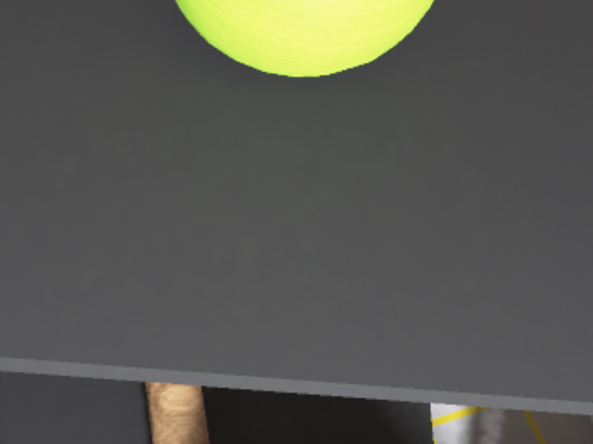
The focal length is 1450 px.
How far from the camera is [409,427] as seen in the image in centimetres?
68.1

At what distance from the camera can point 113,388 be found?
65.4 centimetres

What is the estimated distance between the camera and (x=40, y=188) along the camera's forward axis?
1.224 ft

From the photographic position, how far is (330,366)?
0.368 meters

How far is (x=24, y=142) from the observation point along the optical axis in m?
0.379

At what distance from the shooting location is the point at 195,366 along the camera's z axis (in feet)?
1.177

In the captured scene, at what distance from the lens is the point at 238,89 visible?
405 mm

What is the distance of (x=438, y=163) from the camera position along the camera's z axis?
40.9 centimetres
